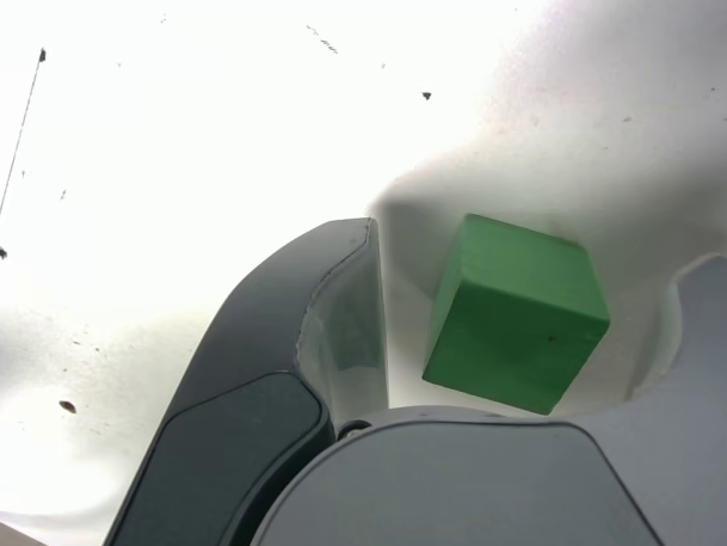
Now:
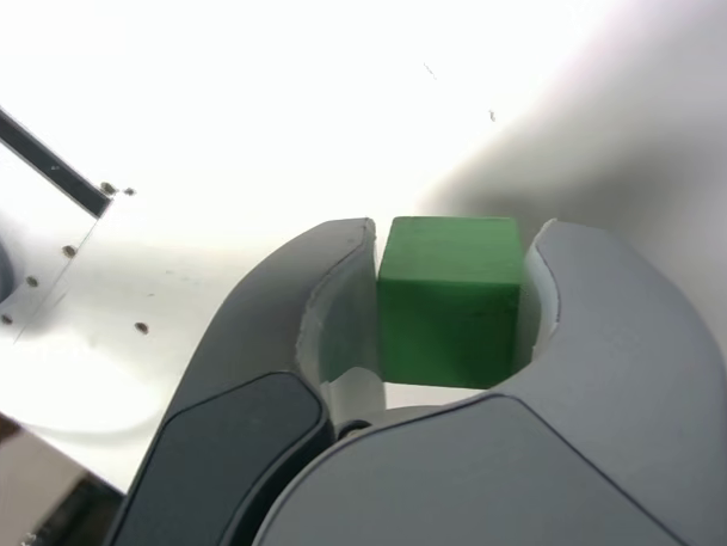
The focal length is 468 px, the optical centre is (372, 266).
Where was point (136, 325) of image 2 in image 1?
[61, 404]
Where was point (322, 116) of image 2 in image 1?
[202, 133]
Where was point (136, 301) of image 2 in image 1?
[51, 378]
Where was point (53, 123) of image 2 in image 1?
out of view
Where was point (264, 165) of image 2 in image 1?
[147, 205]
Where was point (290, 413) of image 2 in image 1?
on the gripper
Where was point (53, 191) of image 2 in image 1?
out of view
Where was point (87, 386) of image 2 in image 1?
[30, 470]
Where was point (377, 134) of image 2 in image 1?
[278, 148]
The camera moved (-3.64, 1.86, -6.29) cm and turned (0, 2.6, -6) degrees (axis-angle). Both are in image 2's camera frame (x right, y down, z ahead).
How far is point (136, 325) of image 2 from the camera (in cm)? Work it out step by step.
Match in image 1: (61, 404)
Lens distortion: small
Without the rotation = (61, 404) rotated by (0, -2.6, 6) degrees = (16, 373)
Shift in x = 16 - 136 = -120 px
Pixels from centre = 16 - 372 = -356 px
Depth = (focal length * move right - pixels from centre * move ahead) / shift = (468 * (-3.64) - (-356) * (-6.29)) / (-120) = (-1703.52 - 2239.24) / (-120) = -3942.76 / (-120) = 32.9 cm
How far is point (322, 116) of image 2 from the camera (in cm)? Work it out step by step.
Match in image 1: (202, 133)
Lens distortion: small
Without the rotation = (202, 133) rotated by (0, -2.6, 6) degrees = (193, 112)
Shift in x = 193 - 322 = -129 px
Pixels from centre = 193 - 372 = -179 px
Depth = (focal length * move right - pixels from centre * move ahead) / shift = (468 * (-3.64) - (-179) * (-6.29)) / (-129) = (-1703.52 - 1125.91) / (-129) = -2829.43 / (-129) = 21.9 cm
